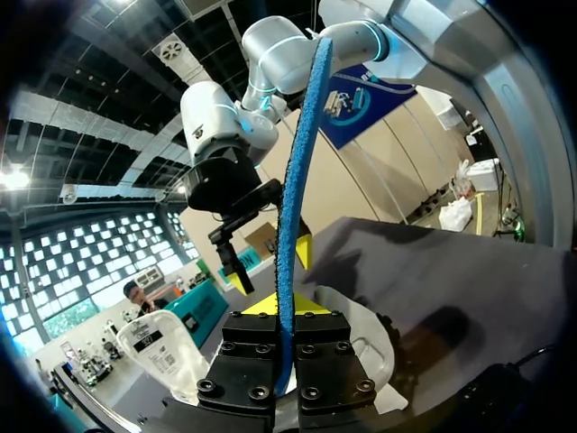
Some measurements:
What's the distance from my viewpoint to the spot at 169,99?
3.63 m
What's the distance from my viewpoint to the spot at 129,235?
5.40 m
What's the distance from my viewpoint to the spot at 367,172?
1.98 m
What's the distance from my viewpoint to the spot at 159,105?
3.54 m
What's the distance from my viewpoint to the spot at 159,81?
2.92 m
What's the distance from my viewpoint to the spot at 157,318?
0.14 m
